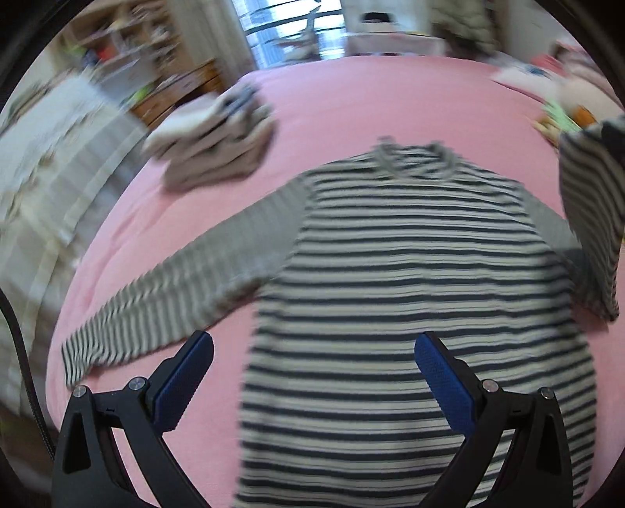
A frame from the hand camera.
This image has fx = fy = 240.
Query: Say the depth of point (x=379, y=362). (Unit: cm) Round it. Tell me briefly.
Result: Roughly 20 cm from the viewpoint.
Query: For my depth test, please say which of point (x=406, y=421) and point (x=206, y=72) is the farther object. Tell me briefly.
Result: point (x=206, y=72)
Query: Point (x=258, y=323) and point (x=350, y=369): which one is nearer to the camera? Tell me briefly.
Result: The nearer one is point (x=350, y=369).
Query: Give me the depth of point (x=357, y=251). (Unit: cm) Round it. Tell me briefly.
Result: 26 cm, roughly.
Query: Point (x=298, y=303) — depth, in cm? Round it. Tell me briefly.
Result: It's roughly 24 cm from the lens.
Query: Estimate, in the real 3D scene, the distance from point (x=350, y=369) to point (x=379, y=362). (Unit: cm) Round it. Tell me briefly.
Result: About 3 cm, straight-line.
